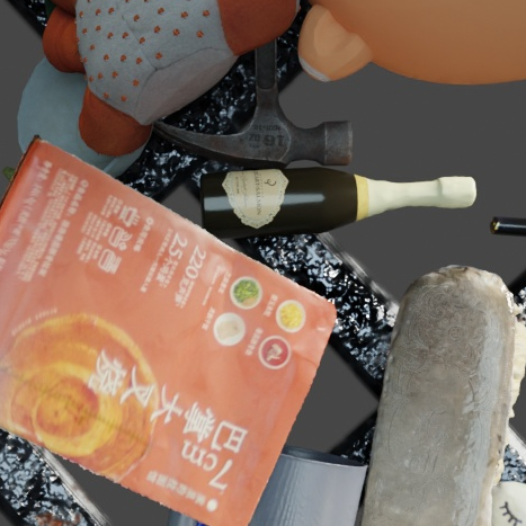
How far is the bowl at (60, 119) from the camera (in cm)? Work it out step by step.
Opposite edges: (16, 115), (141, 149)
Physical span: about 8.9 cm
Span in pixels = sqrt((141 - 16)^2 + (149 - 115)^2) = 130 px
Focal length: about 1030 px
Depth = focal length * physical span / span in pixels = 1030 * 8.9 / 130 = 70.5 cm
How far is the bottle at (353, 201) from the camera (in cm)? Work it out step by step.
Opposite edges: (202, 206), (476, 193)
Physical span: about 18.7 cm
Span in pixels = sqrt((476 - 202)^2 + (206 - 193)^2) = 274 px
Depth = focal length * physical span / span in pixels = 1030 * 18.7 / 274 = 70.3 cm
